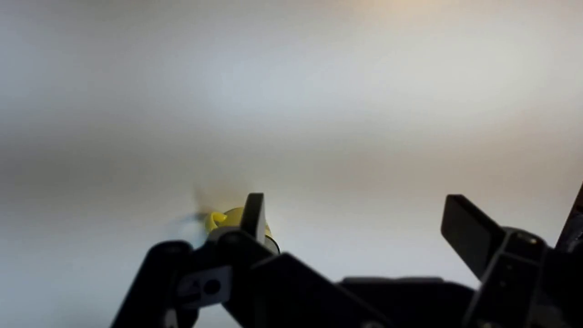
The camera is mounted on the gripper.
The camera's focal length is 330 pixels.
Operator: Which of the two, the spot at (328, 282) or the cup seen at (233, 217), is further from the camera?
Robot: The cup seen at (233, 217) is deeper.
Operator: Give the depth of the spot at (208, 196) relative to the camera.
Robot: Somewhere near 53.4 centimetres.
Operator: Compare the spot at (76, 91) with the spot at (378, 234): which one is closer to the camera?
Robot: That's the spot at (76, 91).
